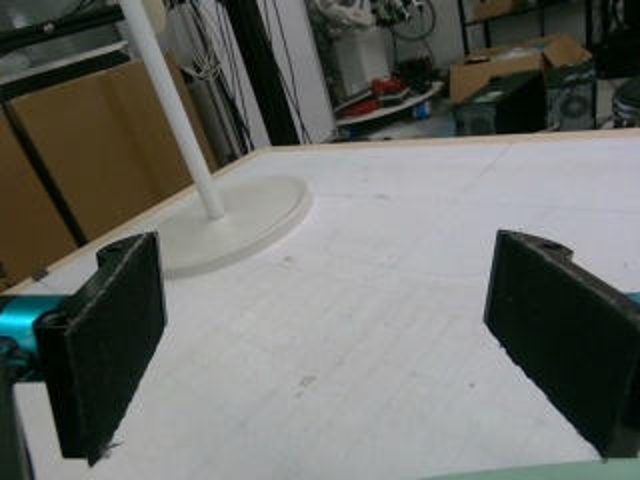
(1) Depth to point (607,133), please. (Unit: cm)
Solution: 40.9
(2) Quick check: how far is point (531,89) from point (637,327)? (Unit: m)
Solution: 1.868
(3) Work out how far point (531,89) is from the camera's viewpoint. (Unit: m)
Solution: 1.684
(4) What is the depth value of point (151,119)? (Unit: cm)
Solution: 196.3
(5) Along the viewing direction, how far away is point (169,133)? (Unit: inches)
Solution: 80.0
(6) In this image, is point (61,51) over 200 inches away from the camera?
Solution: no
